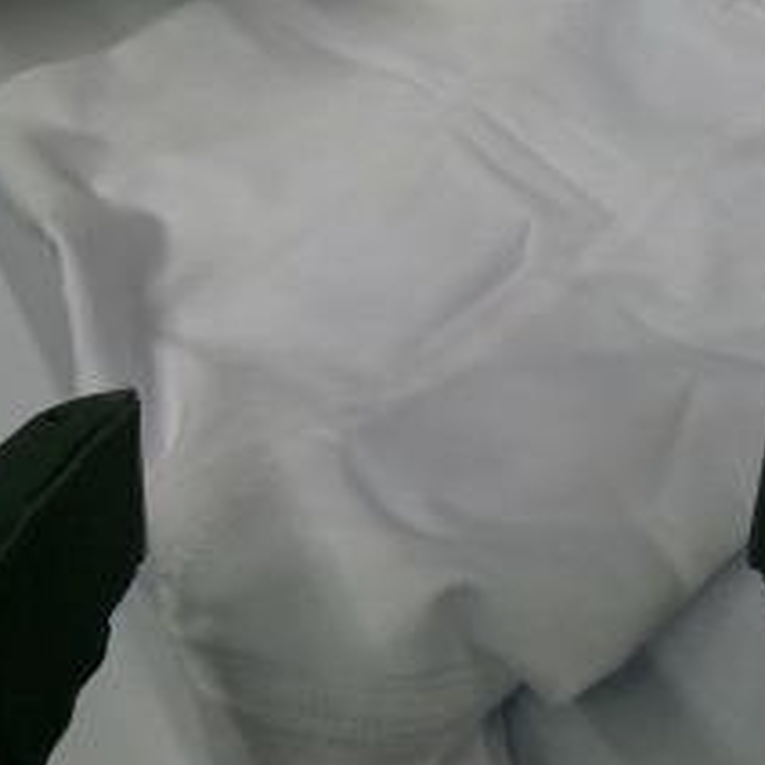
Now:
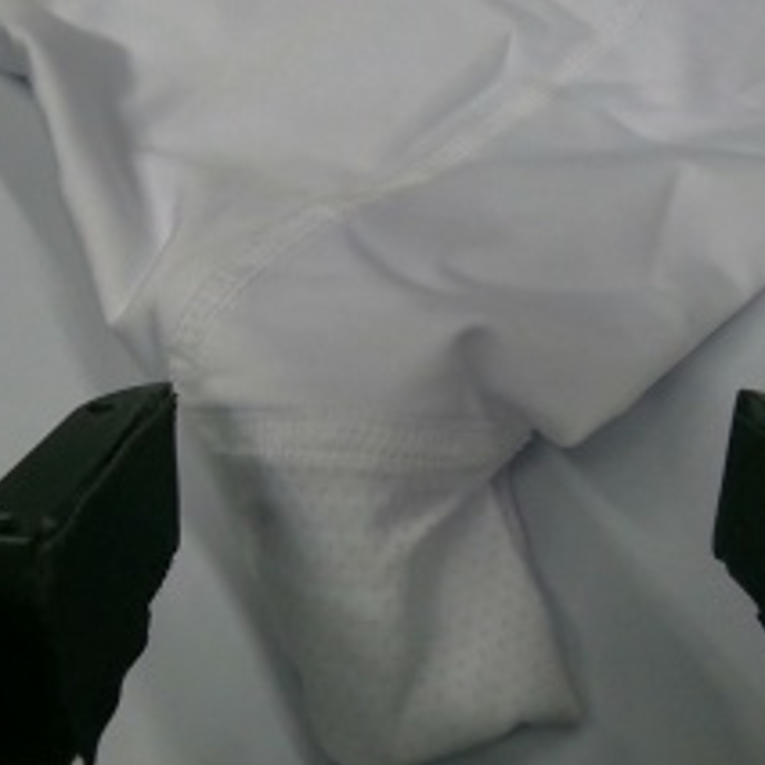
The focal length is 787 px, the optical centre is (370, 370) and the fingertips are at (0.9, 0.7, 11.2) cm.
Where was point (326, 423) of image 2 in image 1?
[300, 683]
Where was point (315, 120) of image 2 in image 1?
[332, 310]
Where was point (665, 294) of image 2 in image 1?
[672, 527]
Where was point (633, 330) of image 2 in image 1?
[634, 572]
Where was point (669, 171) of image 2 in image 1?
[684, 383]
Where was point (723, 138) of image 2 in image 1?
[746, 342]
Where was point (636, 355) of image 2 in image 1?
[635, 602]
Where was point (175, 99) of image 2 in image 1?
[202, 279]
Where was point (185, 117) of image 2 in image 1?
[209, 301]
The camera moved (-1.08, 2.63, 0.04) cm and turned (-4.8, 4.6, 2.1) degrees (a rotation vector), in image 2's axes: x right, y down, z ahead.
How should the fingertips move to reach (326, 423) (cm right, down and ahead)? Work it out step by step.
In image 1: (300, 683)
Lens distortion: small
Without the rotation = (300, 683) rotated by (4.8, -4.6, -2.1) degrees = (249, 615)
Parallax in y = 615 - 423 = 192 px
Pixels from centre = 615 - 370 = 245 px
Depth = (focal length * move down - pixels from centre * move ahead) / parallax = (787 * 2.63 - 245 * 0.04) / 192 = (2069.81 - 9.8) / 192 = 2060.01 / 192 = 10.7 cm
Right of the camera = (x - centre x) * depth / focal length = (326 - 370) * 10.7 / 787 = -0.6 cm
Down from the camera = (y - centre y) * depth / focal length = (423 - 370) * 10.7 / 787 = 0.7 cm
Offset = (right, down, depth) - fingertips = (-0.6, 0.7, 10.7) - (0.9, 0.7, 11.2) = (-1.5, 0.0, -0.5) cm
Between the fingers? yes
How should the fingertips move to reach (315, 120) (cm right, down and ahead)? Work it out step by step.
In image 1: (332, 310)
Lens distortion: small
Without the rotation = (332, 310) rotated by (4.8, -4.6, -2.1) degrees = (264, 245)
Parallax in y = 245 - 120 = 125 px
Pixels from centre = 245 - 370 = -125 px
Depth = (focal length * move down - pixels from centre * move ahead) / parallax = (787 * 2.63 - (-125) * 0.04) / 125 = (2069.81 - (-5)) / 125 = 2074.81 / 125 = 16.6 cm
Right of the camera = (x - centre x) * depth / focal length = (315 - 370) * 16.6 / 787 = -1.2 cm
Down from the camera = (y - centre y) * depth / focal length = (120 - 370) * 16.6 / 787 = -5.3 cm
Offset = (right, down, depth) - fingertips = (-1.2, -5.3, 16.6) - (0.9, 0.7, 11.2) = (-2.1, -6.0, 5.4) cm
Between the fingers? no
